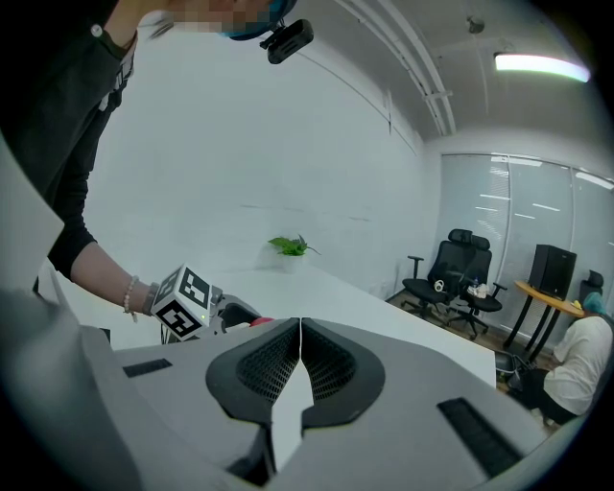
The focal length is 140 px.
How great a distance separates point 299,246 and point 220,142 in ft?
1.994

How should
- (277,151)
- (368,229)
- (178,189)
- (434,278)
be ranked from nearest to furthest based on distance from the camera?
(178,189) < (277,151) < (368,229) < (434,278)

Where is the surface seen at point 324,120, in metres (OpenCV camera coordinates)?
(0.110, -0.787, 0.737)

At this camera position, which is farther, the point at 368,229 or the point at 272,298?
the point at 368,229

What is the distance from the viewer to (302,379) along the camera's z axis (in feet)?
0.753

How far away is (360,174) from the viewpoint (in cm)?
98.6

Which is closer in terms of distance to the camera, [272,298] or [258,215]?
[272,298]

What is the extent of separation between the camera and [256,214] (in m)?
0.659

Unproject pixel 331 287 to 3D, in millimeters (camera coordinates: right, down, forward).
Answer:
(107, 184, 621)

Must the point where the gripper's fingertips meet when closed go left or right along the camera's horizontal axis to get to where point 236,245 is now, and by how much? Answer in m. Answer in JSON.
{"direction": "left", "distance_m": 0.322}

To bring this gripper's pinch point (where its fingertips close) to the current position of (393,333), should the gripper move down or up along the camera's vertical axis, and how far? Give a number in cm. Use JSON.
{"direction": "down", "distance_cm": 19.3}

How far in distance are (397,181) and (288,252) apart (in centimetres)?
143.1

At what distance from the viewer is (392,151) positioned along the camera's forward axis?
1197 mm

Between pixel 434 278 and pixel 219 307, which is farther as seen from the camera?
pixel 434 278

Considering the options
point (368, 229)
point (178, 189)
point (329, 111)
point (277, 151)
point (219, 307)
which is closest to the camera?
point (219, 307)

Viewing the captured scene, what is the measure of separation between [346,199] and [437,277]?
1.518m

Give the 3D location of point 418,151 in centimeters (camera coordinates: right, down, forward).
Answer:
(164.8, -140.0, 159.4)

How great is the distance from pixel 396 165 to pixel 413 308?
1.790 meters

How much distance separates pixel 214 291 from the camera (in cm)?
22.6

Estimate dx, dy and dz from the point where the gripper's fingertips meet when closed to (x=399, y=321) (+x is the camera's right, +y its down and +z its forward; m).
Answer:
(0.303, 0.191, 0.280)

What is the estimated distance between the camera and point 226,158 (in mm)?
530

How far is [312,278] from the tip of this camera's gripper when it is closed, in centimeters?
60.4

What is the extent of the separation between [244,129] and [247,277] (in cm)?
68.6

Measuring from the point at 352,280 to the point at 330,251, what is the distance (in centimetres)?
39.8

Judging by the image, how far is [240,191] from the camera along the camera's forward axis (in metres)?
0.596

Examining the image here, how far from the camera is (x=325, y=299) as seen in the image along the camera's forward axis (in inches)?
20.19

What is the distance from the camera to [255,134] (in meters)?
0.565
